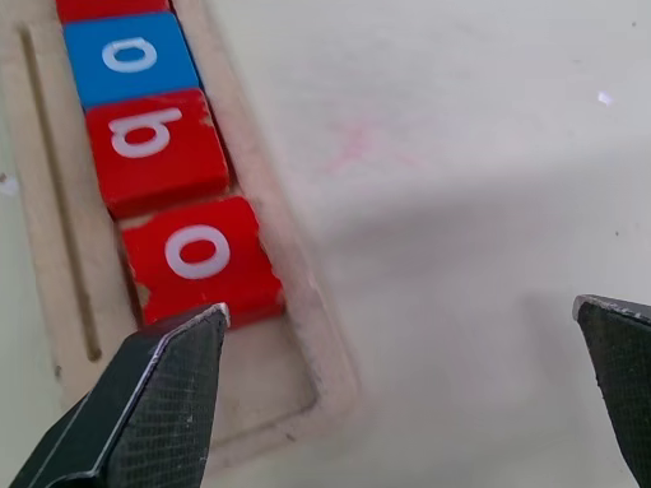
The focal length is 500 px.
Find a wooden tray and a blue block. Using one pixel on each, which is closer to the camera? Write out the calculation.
Wooden tray: at (287, 370), depth ≈ 10.9 cm
Blue block: at (125, 57), depth ≈ 13.6 cm
Depths: 10.9 < 13.6
Closer: wooden tray
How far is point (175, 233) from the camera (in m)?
0.12
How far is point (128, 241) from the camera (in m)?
0.11
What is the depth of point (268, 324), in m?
0.11
